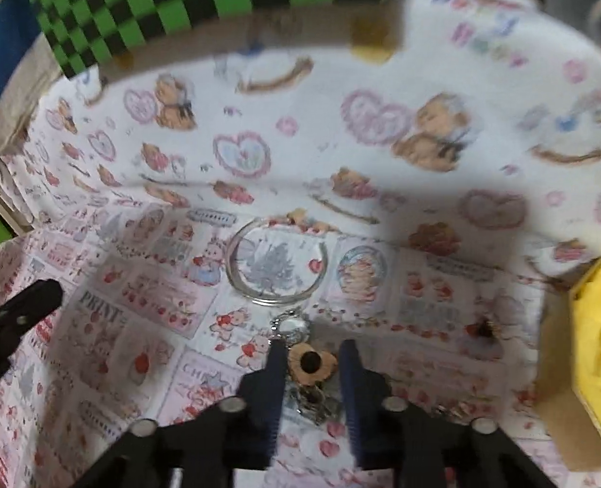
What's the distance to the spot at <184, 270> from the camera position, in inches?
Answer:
I'd say 7 inches.
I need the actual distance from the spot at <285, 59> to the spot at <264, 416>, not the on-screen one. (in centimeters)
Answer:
13 centimeters
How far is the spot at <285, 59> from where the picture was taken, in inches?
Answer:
The camera is 4 inches from the spot at <285, 59>.
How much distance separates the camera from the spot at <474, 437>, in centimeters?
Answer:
About 6 centimeters.
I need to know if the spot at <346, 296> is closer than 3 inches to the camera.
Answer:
no
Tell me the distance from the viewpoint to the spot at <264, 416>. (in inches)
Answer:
Depth: 3 inches.
